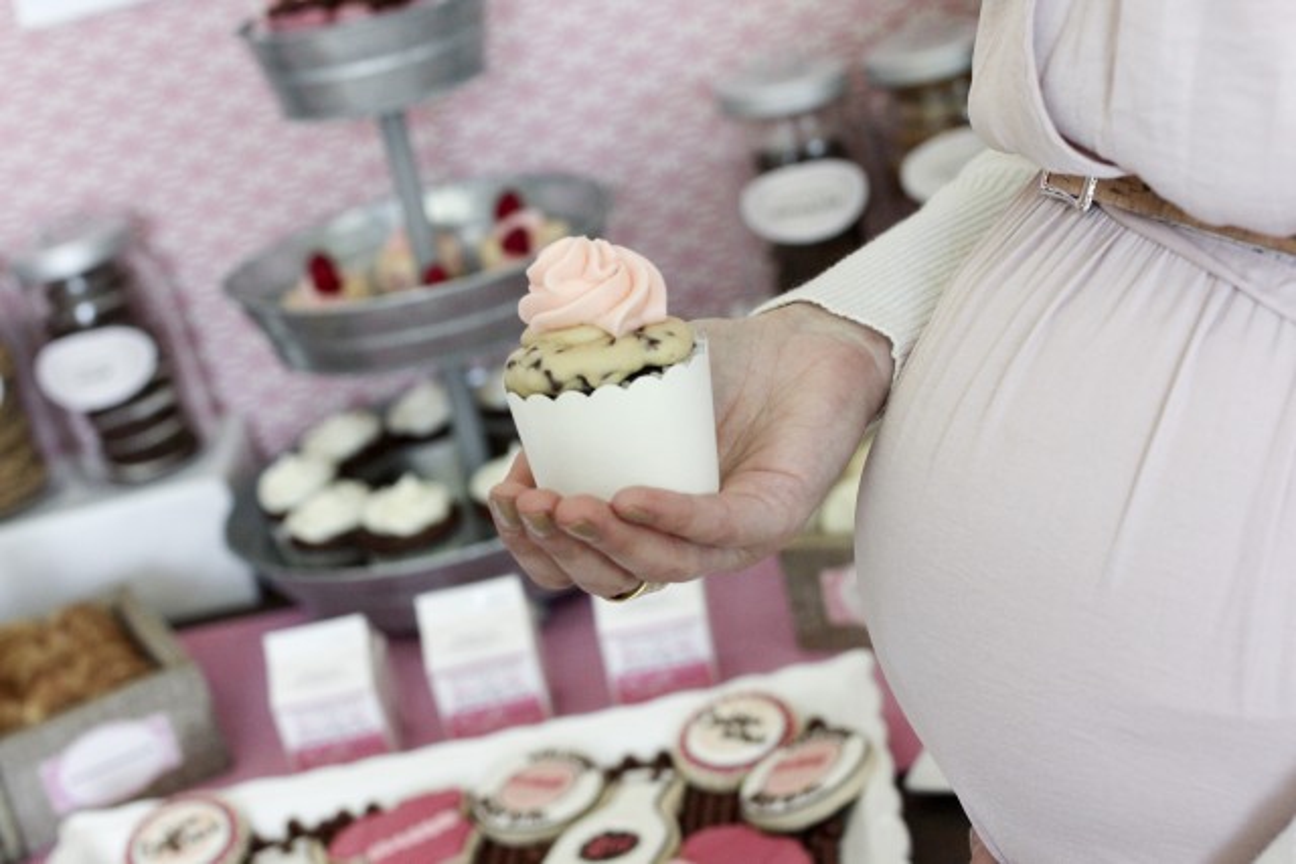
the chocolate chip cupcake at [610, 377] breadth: 7.8 centimetres
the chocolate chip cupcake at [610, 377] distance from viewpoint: 91.3 centimetres
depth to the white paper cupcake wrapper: 92.3 centimetres
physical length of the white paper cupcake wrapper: 7.4 centimetres
